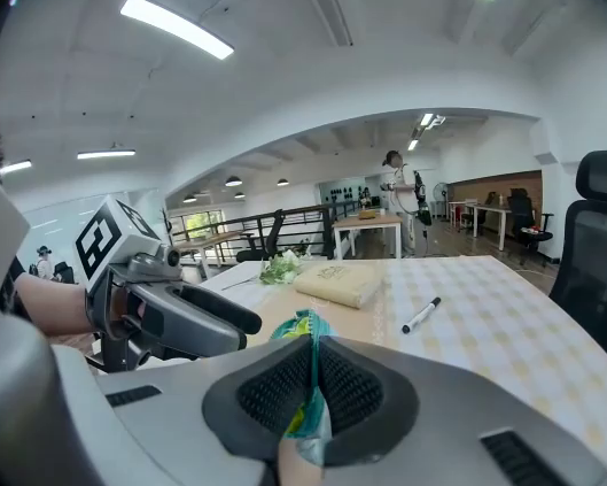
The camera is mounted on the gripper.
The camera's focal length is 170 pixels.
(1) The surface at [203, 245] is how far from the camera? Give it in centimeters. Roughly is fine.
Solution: 264
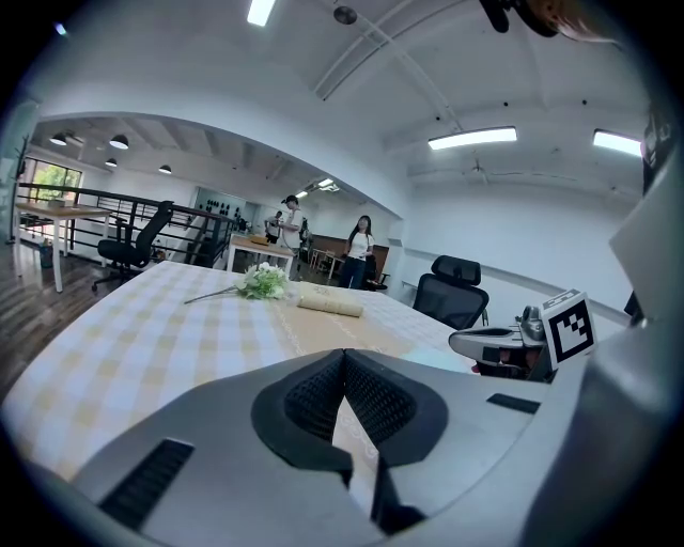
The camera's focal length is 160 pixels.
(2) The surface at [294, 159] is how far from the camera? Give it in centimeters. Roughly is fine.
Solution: 234
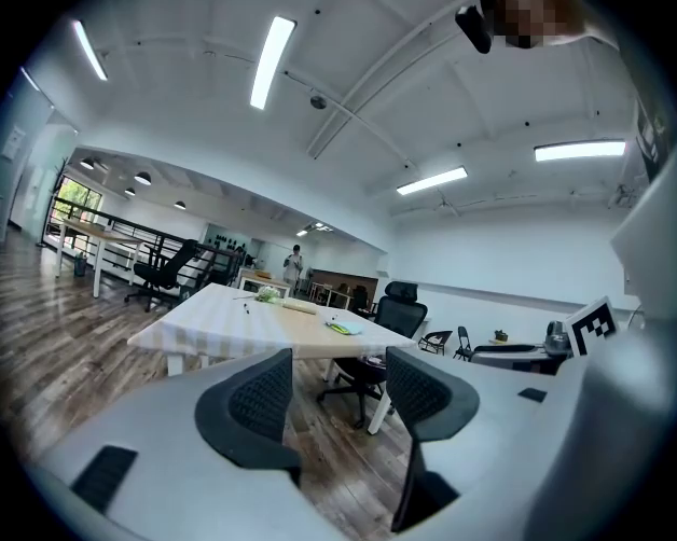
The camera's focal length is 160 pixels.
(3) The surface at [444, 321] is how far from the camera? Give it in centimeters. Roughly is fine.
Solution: 303
